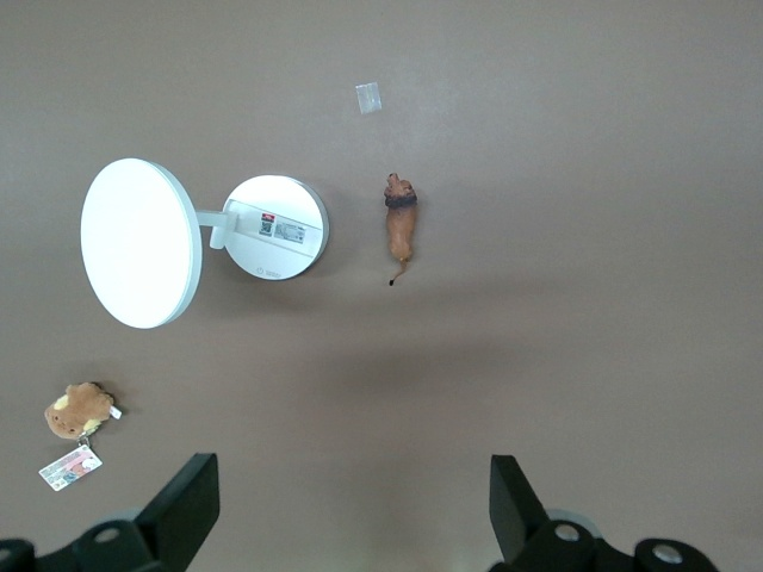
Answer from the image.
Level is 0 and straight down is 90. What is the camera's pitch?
78 deg.

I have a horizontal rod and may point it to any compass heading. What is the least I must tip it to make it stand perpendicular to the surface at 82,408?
64 deg.

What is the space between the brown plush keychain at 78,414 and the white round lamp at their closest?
25.7 cm.

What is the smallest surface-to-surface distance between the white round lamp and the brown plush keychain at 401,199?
7.1 cm.

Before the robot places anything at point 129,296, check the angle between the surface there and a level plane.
21 deg.

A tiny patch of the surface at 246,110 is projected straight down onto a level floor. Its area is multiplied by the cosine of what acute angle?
0 deg.

